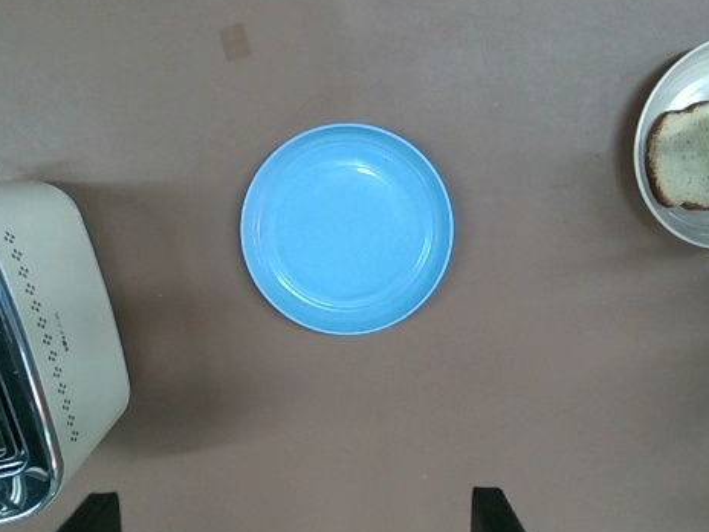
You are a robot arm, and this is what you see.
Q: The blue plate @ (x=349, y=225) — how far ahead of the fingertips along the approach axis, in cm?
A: 41 centimetres
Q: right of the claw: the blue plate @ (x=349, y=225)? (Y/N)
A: Y
